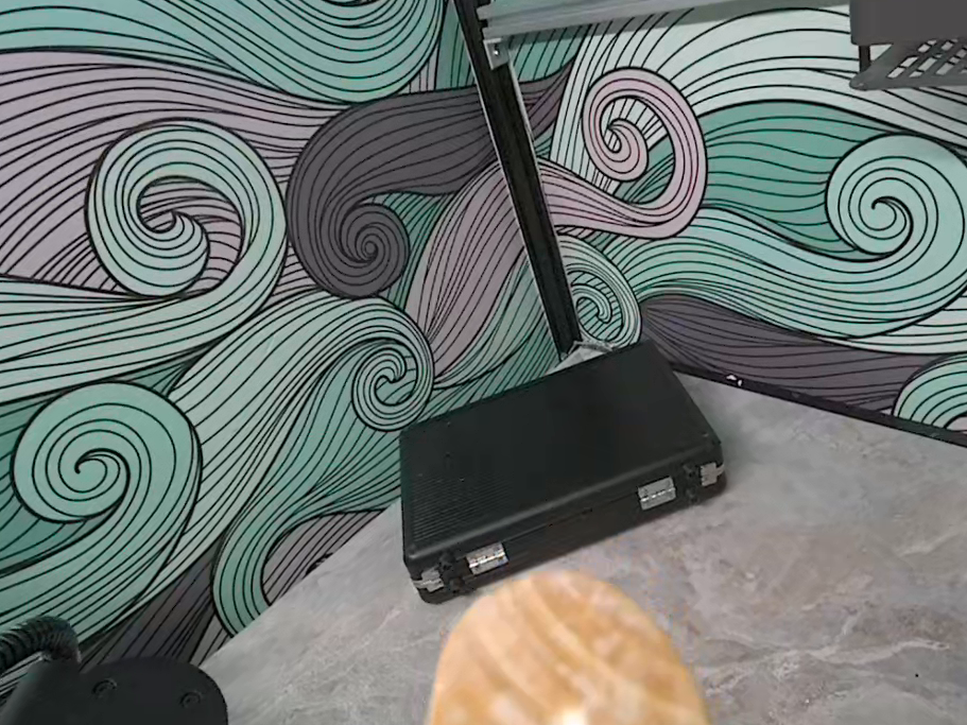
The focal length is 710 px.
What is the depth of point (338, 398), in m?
0.794
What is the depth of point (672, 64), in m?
0.703
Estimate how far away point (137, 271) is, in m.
0.632
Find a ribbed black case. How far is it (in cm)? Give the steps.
Pixel: (584, 451)
Endpoints: (402, 522), (698, 409)
Size in pixels = √((698 − 402)² + (522 − 409)²) = 317 px
Physical size ≈ 29.8 cm
Distance = focal length × physical size ÷ size in pixels = 710 × 29.8 ÷ 317 = 66.7 cm
